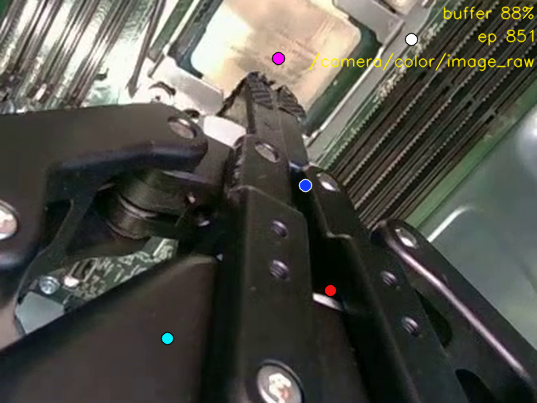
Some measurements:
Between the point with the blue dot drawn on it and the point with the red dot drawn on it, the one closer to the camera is the point with the red dot drawn on it.
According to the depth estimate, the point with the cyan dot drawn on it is 72 mm from the camera.
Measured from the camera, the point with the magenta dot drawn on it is 177 mm away.
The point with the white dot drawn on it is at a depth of 183 mm.
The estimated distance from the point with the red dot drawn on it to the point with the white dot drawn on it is 112 mm.
